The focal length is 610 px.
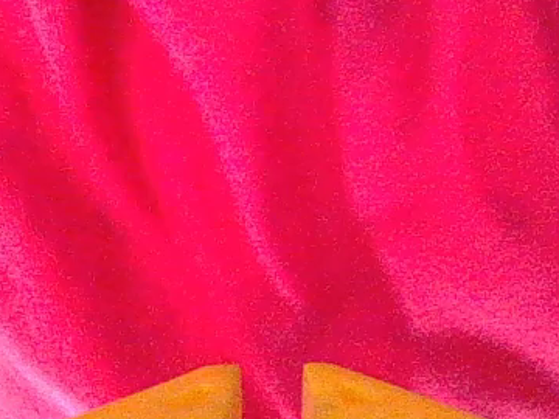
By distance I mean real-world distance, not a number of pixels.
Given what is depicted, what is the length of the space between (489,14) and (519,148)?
0.022 meters

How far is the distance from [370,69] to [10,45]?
0.236 ft

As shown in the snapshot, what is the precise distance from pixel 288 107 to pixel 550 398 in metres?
0.068

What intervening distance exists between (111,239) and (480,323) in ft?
0.241

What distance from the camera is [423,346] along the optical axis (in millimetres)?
114

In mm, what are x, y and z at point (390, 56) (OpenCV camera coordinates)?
(18, -25, 99)

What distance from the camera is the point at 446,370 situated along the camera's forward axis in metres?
0.113

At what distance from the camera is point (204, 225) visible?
4.73 inches

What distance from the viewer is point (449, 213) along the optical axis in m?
0.104

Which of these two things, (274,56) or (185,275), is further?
(185,275)

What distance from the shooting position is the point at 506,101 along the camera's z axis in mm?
95

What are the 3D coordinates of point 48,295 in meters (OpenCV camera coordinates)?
(-0.048, 0.018, 0.127)

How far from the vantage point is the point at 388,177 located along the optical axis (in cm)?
10.5

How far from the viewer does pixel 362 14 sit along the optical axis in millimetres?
97

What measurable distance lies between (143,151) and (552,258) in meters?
0.076

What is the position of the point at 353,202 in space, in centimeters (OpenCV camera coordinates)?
(1.3, -0.1, 11.0)

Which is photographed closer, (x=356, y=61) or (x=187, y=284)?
(x=356, y=61)

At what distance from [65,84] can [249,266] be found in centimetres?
5.0

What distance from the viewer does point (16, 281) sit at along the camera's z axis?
129 mm

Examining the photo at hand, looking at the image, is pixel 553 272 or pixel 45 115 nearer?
pixel 553 272

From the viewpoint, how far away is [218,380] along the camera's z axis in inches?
3.33
